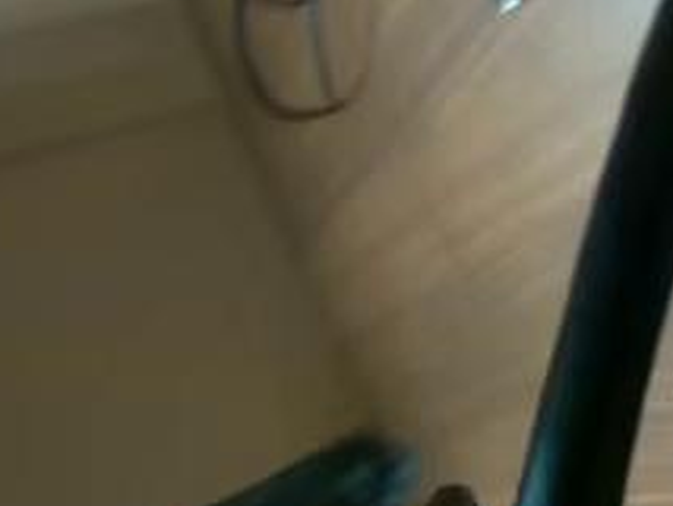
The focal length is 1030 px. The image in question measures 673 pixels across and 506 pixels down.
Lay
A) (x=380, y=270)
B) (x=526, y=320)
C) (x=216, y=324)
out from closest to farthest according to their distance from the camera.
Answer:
(x=526, y=320), (x=380, y=270), (x=216, y=324)

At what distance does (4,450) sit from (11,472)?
0.019m

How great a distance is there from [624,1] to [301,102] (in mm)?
413

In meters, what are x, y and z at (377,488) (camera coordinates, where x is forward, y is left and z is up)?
(0.236, -0.010, -0.052)

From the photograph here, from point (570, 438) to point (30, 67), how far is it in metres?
0.981

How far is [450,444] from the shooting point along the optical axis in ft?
2.928

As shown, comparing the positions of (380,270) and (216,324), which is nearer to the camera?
(380,270)

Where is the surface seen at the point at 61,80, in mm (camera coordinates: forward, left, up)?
(991, 249, 161)

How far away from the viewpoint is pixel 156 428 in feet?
3.093

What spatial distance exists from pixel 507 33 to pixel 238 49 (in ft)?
1.336

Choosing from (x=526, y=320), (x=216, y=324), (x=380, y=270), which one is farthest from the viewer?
(x=216, y=324)

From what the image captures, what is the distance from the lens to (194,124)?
101.8 cm

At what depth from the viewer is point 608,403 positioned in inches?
2.59

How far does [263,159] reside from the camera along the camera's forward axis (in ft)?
3.351

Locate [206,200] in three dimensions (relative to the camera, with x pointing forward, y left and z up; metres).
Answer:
(1.005, 0.118, 0.051)

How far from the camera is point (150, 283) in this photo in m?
0.971

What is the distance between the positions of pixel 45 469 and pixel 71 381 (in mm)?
73

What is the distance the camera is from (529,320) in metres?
0.721

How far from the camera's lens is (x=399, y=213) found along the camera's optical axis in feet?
2.721

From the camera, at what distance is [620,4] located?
53.7cm

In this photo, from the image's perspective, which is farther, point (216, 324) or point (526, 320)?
point (216, 324)

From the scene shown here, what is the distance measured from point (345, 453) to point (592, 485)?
0.179m

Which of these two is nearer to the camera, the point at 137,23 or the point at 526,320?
the point at 526,320
